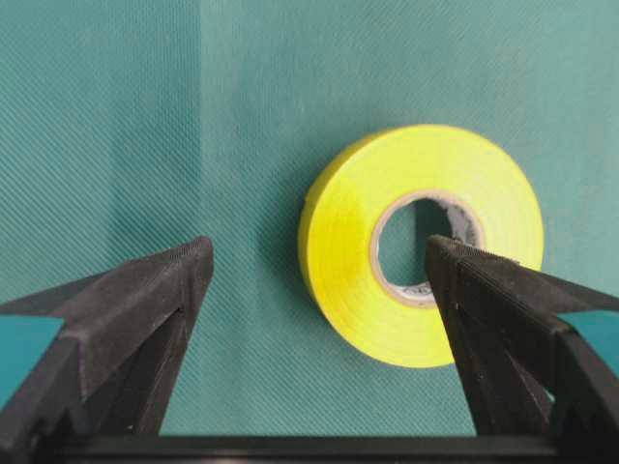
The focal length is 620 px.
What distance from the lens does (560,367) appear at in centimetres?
9.1

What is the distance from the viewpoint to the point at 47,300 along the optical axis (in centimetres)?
11.1

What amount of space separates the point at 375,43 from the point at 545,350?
129mm

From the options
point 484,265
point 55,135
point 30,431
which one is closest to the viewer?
point 30,431

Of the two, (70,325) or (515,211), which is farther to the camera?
(515,211)

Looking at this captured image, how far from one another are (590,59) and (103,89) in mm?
162

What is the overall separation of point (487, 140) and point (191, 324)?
0.391 feet

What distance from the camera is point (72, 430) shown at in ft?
0.30

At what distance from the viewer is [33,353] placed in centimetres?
9.2

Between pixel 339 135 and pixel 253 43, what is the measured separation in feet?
0.13

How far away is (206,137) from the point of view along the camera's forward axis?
0.19m

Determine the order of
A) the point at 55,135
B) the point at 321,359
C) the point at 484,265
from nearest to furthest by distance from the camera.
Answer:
the point at 484,265 < the point at 55,135 < the point at 321,359

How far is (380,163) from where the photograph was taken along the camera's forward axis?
0.601ft

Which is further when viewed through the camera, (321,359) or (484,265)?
(321,359)

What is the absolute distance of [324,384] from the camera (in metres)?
0.20

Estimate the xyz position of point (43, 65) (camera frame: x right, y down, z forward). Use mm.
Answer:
(-75, -48, 180)

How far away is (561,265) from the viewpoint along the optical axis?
21.7cm

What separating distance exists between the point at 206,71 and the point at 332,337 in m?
0.10

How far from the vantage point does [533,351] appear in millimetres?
101

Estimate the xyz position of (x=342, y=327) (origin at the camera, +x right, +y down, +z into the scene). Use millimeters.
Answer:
(13, 30, 185)

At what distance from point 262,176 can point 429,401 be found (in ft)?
0.32

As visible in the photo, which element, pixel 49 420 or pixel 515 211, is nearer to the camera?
pixel 49 420

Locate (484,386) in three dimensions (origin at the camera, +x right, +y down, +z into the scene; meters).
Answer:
(0.039, 0.033, 0.129)
